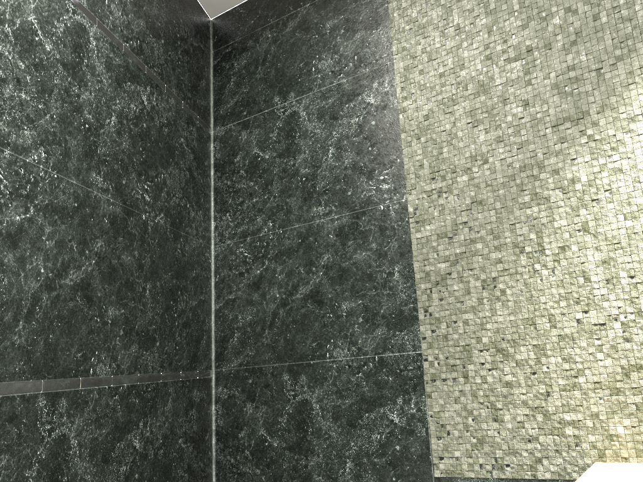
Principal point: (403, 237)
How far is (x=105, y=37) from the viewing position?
1799 millimetres

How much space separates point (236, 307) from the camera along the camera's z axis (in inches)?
93.4

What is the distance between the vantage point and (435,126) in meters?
1.99

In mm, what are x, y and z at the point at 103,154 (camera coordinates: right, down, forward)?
(-945, -259, 1725)

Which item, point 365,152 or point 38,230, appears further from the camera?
point 365,152

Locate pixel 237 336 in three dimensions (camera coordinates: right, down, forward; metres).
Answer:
(-0.71, 0.43, 2.34)

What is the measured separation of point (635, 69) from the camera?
1653mm

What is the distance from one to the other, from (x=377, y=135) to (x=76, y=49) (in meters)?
1.01

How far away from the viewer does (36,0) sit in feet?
4.87

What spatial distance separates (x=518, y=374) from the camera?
1.70 m

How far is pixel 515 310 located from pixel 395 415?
1.87 feet

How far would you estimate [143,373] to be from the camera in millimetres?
1837

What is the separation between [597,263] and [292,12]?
174cm

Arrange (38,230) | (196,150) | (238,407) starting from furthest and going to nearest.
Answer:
(196,150), (238,407), (38,230)

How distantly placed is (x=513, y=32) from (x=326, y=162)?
2.85ft

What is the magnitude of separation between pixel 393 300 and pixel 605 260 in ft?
2.44

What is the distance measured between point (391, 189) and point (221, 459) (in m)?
1.34

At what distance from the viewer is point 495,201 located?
5.99ft

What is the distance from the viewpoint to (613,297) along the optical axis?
5.21ft

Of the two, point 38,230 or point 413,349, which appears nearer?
point 38,230

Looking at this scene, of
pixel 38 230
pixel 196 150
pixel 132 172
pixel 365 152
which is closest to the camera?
pixel 38 230

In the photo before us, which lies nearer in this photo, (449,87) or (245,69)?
(449,87)

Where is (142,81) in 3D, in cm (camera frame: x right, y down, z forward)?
(-96, -57, 201)
